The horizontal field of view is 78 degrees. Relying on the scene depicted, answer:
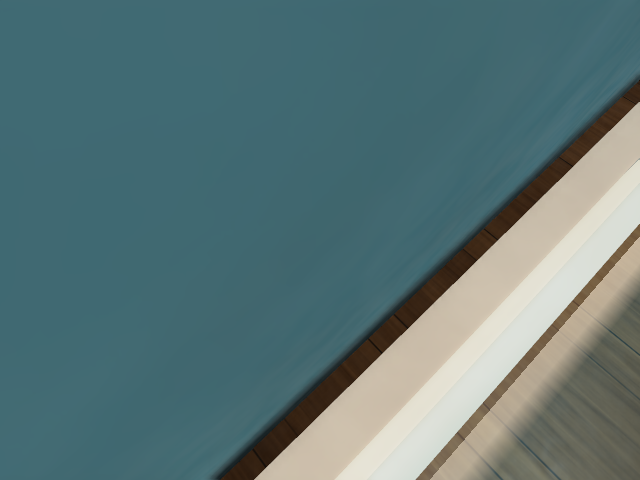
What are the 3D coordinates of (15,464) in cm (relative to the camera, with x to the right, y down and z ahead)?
(-7.7, 5.7, 10.1)

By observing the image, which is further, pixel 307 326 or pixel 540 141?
pixel 540 141

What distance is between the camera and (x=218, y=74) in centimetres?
6.1

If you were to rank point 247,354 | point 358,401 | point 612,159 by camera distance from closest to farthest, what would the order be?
point 247,354, point 358,401, point 612,159

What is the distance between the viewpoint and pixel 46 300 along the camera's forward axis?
69 millimetres

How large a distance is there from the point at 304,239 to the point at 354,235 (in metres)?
0.041

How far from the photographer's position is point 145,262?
3.18 inches

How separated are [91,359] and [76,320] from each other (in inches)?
0.73

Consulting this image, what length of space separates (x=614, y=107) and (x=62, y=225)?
7.744ft

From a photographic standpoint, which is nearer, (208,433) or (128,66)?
(128,66)

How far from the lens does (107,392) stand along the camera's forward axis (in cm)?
10.9

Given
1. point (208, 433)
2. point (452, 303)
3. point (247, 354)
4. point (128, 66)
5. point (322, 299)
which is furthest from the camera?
point (452, 303)

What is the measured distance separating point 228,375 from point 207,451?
133 millimetres

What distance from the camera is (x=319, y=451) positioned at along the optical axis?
381 millimetres

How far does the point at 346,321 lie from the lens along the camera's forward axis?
0.306m

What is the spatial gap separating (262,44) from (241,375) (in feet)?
0.554

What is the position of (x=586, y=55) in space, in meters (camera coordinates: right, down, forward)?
(0.162, -0.112, 0.242)

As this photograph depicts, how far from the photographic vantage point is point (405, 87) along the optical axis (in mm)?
107

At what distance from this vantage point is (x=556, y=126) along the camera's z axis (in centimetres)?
37.0

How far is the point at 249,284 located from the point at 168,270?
0.129 ft

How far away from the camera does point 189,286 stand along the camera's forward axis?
0.328 ft

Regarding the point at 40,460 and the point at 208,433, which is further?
the point at 208,433

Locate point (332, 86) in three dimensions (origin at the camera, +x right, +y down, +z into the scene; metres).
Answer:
(0.003, -0.032, 0.084)
